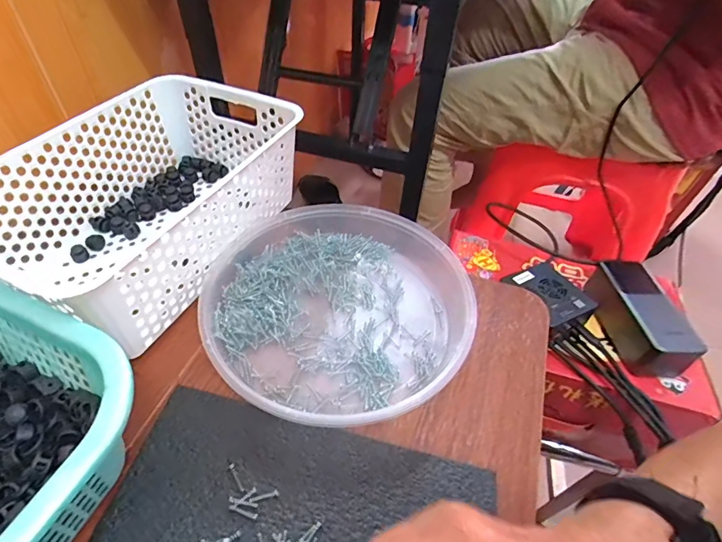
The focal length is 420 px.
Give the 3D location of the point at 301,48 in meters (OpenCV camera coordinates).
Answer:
(-0.171, -0.621, 1.169)

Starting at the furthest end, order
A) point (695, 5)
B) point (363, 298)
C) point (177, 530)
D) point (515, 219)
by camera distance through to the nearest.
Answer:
point (515, 219), point (695, 5), point (363, 298), point (177, 530)

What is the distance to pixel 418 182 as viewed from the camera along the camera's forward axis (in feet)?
2.131

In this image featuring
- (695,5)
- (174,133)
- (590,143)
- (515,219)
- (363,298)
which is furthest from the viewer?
(515,219)

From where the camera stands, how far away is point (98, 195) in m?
0.454

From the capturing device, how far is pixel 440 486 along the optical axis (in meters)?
0.297

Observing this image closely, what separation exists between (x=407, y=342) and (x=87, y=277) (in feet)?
1.072

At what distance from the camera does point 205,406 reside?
322 mm

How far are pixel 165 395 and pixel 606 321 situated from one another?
0.507 m

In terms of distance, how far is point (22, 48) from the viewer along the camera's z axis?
433 mm

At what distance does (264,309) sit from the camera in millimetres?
384

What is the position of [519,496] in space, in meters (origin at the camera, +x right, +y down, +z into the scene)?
(0.109, 0.158, 0.306)

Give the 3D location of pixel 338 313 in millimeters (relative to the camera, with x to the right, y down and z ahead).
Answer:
(-22, 40, 395)

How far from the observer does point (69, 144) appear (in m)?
0.412

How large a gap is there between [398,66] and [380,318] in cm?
111.2

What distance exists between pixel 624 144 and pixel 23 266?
0.820 meters

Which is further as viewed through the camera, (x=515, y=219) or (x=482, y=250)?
(x=515, y=219)

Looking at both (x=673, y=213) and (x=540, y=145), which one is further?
(x=673, y=213)

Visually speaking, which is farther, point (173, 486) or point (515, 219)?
point (515, 219)

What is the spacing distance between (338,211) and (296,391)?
20.1 cm

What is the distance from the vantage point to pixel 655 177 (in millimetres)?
747

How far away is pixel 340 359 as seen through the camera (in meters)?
0.362

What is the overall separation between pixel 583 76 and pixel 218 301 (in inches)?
24.65
